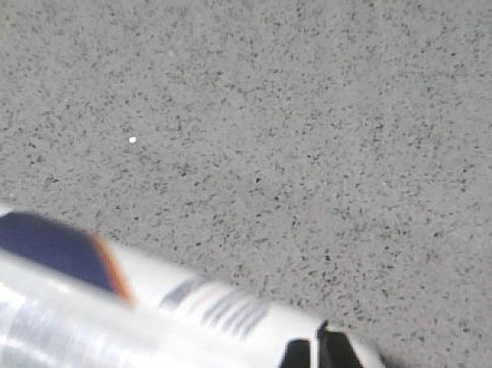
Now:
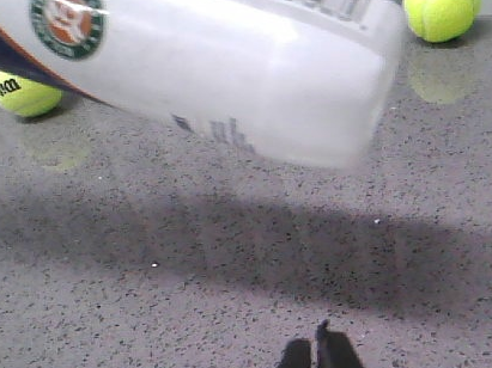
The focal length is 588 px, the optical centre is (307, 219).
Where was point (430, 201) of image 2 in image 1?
[454, 154]
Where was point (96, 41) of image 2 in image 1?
moved
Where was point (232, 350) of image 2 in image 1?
out of view
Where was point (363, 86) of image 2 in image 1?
moved
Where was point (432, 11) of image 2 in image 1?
out of view
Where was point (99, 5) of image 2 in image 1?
moved
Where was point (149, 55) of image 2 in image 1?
moved
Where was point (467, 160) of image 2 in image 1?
out of view
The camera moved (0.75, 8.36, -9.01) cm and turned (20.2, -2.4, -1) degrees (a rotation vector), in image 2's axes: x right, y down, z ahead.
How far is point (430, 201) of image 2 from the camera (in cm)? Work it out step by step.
In image 1: (454, 154)
Lens distortion: small
Corrected for the turn = (454, 154) rotated by (-20.2, 2.4, 1) degrees = (484, 368)
Shift in y = 368 - 201 = 167 px
Pixels from centre = 368 - 219 = 149 px
Depth = (focal length * move down - pixels from centre * move ahead) / shift = (588 * 8.36 - 149 * (-9.01)) / 167 = (4915.68 - (-1342.49)) / 167 = 6258.17 / 167 = 37.5 cm
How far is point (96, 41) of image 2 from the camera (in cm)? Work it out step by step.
In image 1: it moved, so can't triangulate
Depth by eye ~ 21.6 cm
